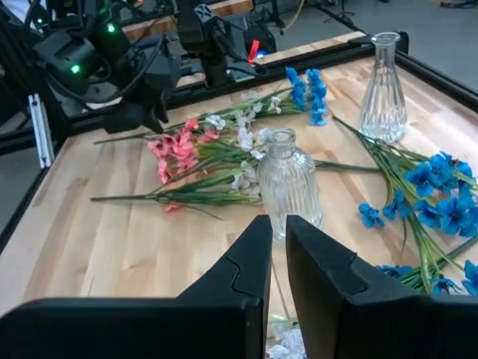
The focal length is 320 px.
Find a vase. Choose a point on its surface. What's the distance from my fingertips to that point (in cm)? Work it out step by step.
Where the fingertips would meet: pixel (282, 231), depth: about 10.9 cm
Vase: pixel (384, 118), depth: about 40.9 cm
Ahead = object depth - fingertip depth = 40.9 - 10.9 = 30.0 cm
Right of the fingertips: about 16.0 cm
Down from the fingertips: about -9.3 cm
Distance = sqrt(ahead^2 + right^2 + down^2) = sqrt(30.0^2 + 16.0^2 + (-9.3)^2) = 35.2 cm
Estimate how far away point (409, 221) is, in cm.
31.8
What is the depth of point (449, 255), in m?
0.288
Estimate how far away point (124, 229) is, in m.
0.410
